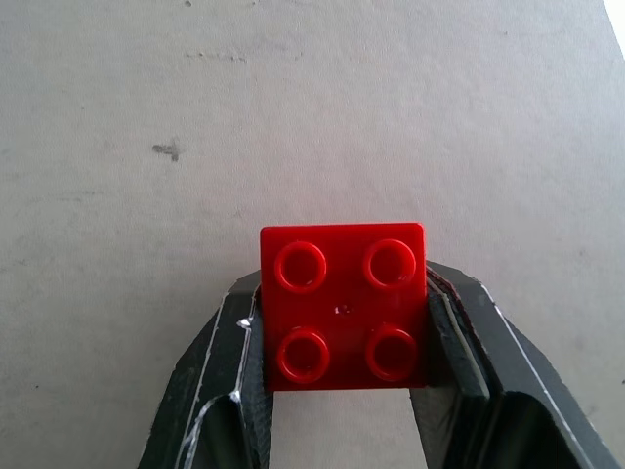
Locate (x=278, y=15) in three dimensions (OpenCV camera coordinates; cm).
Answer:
(-1.0, -7.7, 13.5)

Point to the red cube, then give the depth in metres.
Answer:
[344,308], 0.073 metres

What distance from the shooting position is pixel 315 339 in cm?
7.1

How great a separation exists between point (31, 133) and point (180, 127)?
45 millimetres

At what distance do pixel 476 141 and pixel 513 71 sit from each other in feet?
0.11

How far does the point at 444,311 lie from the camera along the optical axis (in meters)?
0.07

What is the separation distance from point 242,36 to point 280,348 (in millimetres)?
110

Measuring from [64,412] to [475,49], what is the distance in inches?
6.95

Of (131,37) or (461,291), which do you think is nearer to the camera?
(461,291)

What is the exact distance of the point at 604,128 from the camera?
14.0 cm

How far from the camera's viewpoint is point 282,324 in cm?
7.3

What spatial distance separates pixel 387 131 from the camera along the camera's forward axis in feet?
0.43

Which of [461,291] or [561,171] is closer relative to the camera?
[461,291]

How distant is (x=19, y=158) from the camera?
4.55 inches

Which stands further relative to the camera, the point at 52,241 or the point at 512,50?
the point at 512,50

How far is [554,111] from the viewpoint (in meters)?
0.14

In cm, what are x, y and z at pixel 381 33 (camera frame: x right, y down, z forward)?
(2.7, -7.2, 13.8)

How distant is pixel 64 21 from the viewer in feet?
0.41
